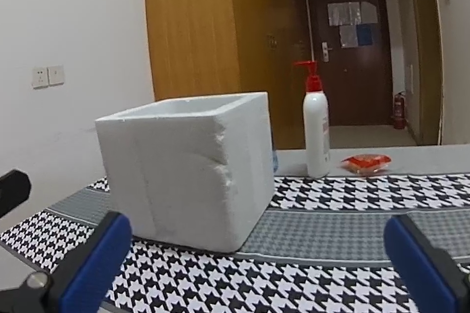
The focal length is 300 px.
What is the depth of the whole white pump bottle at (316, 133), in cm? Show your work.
Actual span ≈ 19.7 cm
Endpoints: (309, 61), (321, 176)
Span in pixels = √((321 - 309)² + (176 - 61)²) = 116 px
Depth = focal length × actual span / span in pixels = 300 × 19.7 / 116 = 50.9 cm
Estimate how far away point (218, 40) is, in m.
1.577
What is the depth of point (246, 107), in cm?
35.1
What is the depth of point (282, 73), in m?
2.416
